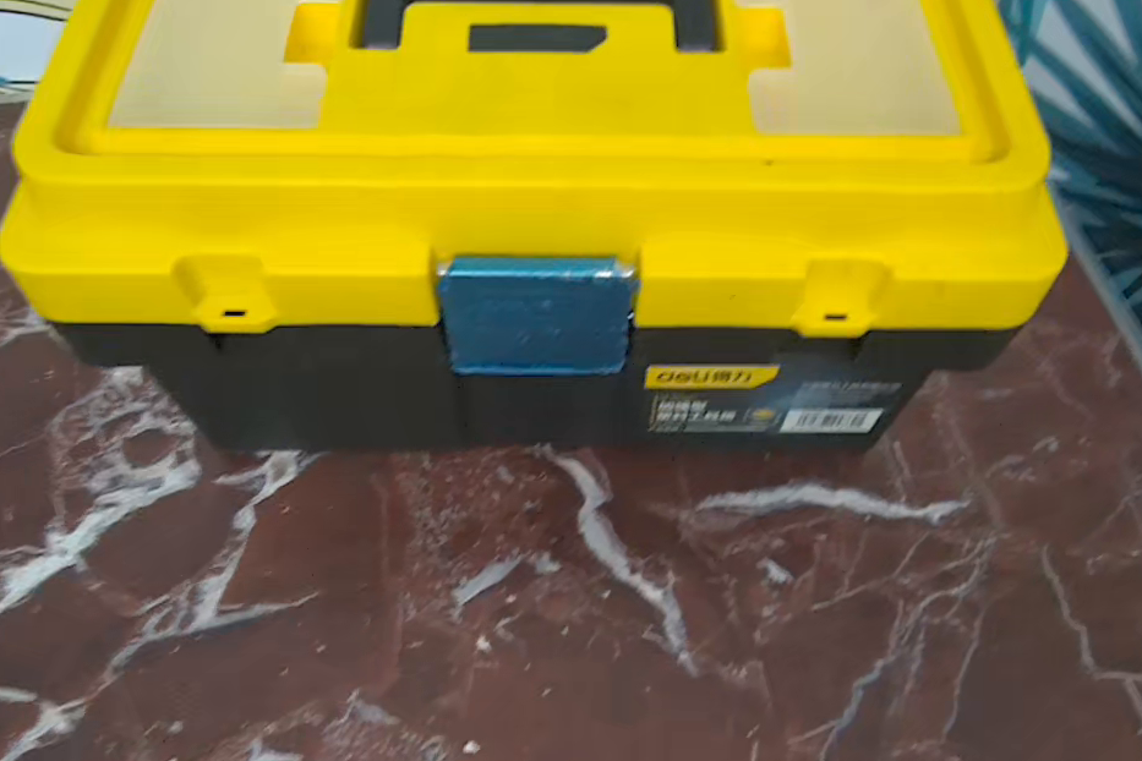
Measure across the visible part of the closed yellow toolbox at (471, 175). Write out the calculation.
Actual size ≈ 32.2 cm
Endpoints: (17, 171), (1045, 182)
Apparent size = √((1045 - 17)² + (182 - 171)²) = 1028 px
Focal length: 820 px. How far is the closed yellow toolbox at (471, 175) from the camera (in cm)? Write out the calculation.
Depth = focal length · actual size / apparent size = 820 · 32.2 / 1028 = 25.7 cm
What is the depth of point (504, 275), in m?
0.270
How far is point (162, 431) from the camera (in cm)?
41.6
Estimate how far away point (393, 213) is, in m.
0.263
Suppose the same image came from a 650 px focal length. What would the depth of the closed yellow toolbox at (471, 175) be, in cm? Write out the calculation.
Depth = focal length · actual size / apparent size = 650 · 32.2 / 1028 = 20.4 cm
